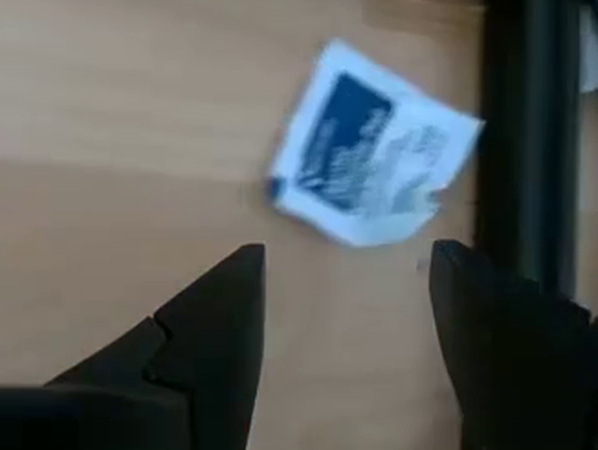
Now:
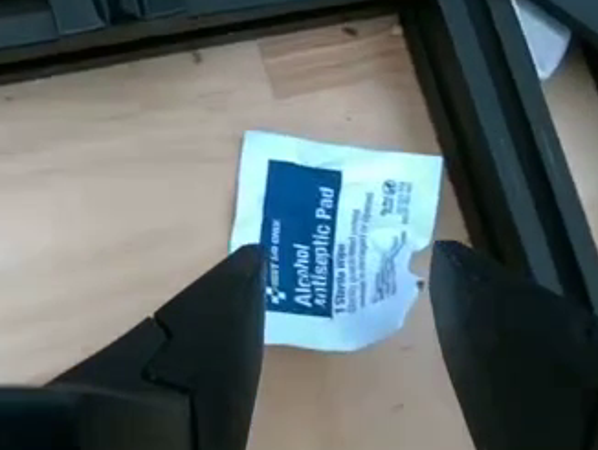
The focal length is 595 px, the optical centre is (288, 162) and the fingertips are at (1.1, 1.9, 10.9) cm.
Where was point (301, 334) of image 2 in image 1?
[322, 217]
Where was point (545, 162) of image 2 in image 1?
[563, 163]
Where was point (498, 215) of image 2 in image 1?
[510, 192]
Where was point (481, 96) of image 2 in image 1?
[533, 88]
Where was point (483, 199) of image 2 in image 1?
[505, 174]
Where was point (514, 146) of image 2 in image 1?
[543, 139]
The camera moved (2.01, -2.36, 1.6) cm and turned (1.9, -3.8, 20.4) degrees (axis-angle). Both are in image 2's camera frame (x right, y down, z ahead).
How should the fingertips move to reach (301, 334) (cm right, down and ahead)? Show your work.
In image 1: (322, 217)
Lens distortion: small
Without the rotation = (322, 217) rotated by (-1.9, 3.8, -20.4) degrees = (382, 215)
Disparity in y = 215 − 334 = -119 px
Pixels from centre = 215 − 162 = 53 px
Depth = (focal length × move down − pixels from centre × move ahead) ÷ disparity = (595 × (-2.36) − 53 × 1.6) ÷ (-119) = (-1404.2 − 84.8) ÷ (-119) = -1489 ÷ (-119) = 12.5 cm
Right of the camera = (x − centre x) × depth ÷ focal length = (301 − 288) × 12.5 ÷ 595 = 0.3 cm
Down from the camera = (y − centre y) × depth ÷ focal length = (334 − 162) × 12.5 ÷ 595 = 3.6 cm
Offset = (right, down, depth) − fingertips = (0.3, 3.6, 12.5) − (1.1, 1.9, 10.9) = (-0.8, 1.7, 1.6) cm
Would the fingertips close on that exact spot? no
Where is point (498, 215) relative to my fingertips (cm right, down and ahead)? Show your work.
In image 1: (510, 192)
Lens distortion: small
Without the rotation = (510, 192) rotated by (-1.9, 3.8, -20.4) degrees = (555, 124)
Disparity in y = 124 − 215 = -91 px
Pixels from centre = 124 − 162 = -38 px
Depth = (focal length × move down − pixels from centre × move ahead) ÷ disparity = (595 × (-2.36) − (-38) × 1.6) ÷ (-91) = (-1404.2 − (-60.8)) ÷ (-91) = -1343.4 ÷ (-91) = 14.8 cm
Right of the camera = (x − centre x) × depth ÷ focal length = (498 − 288) × 14.8 ÷ 595 = 5.2 cm
Down from the camera = (y − centre y) × depth ÷ focal length = (215 − 162) × 14.8 ÷ 595 = 1.3 cm
Offset = (right, down, depth) − fingertips = (5.2, 1.3, 14.8) − (1.1, 1.9, 10.9) = (4.1, -0.6, 3.9) cm
Would the fingertips close on that exact spot? no
